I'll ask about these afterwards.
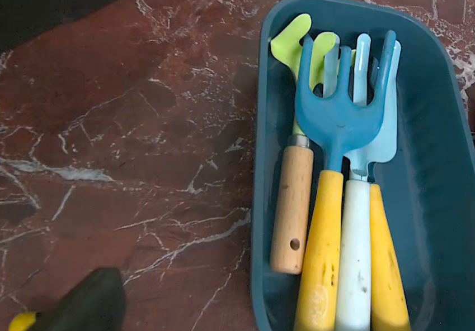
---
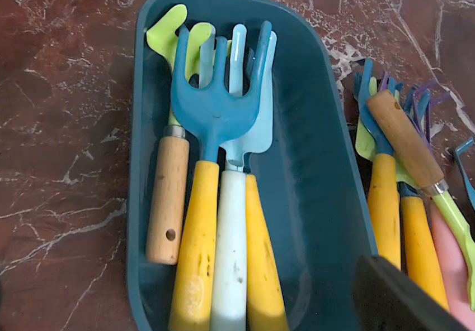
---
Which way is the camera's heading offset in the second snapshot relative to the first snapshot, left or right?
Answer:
right
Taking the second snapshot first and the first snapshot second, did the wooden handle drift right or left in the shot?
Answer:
right
